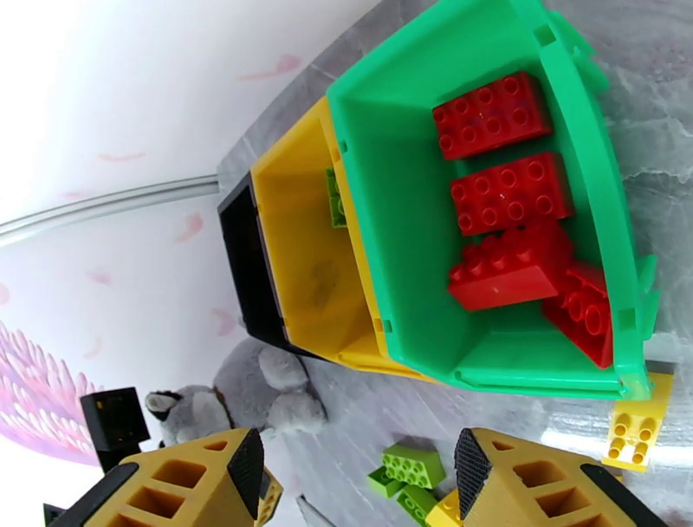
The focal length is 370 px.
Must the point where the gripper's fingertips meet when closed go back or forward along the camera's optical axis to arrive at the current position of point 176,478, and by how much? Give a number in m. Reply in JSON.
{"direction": "back", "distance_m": 0.027}

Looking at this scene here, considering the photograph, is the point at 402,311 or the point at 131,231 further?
the point at 131,231

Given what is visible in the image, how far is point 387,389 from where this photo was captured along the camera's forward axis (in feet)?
1.079

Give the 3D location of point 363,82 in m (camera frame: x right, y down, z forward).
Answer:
(0.003, -0.086, 0.157)

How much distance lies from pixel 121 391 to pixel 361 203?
20.7 cm

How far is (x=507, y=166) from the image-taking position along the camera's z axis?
165mm

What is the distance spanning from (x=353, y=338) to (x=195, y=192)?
496mm

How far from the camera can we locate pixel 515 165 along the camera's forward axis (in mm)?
161

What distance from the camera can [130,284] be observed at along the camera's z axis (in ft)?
1.887

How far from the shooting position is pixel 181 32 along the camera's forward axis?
7.96 inches

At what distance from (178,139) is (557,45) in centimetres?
46.1

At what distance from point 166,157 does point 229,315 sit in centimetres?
33.9

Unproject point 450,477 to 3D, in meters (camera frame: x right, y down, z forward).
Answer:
(0.084, 0.190, 0.280)

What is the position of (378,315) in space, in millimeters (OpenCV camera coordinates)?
(10, 25, 182)

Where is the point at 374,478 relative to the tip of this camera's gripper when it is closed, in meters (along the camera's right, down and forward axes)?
(0.016, 0.173, 0.244)

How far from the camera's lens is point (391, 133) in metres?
0.184

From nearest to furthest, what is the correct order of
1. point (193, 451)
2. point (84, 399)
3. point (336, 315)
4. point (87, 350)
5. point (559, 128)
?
point (193, 451), point (559, 128), point (84, 399), point (336, 315), point (87, 350)

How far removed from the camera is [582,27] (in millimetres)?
124

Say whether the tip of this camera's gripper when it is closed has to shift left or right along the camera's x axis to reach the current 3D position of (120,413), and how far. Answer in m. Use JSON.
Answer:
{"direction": "left", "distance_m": 0.165}

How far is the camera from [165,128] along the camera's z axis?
0.370 meters

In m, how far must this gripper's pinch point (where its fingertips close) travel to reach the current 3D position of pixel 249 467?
0.032

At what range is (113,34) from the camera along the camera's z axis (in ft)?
0.543

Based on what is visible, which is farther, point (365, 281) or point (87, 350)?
point (87, 350)

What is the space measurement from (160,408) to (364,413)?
0.248m

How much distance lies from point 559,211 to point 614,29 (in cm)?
10.3

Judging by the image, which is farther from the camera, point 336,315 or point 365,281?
point 336,315

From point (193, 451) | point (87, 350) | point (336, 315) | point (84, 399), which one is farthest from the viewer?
point (87, 350)
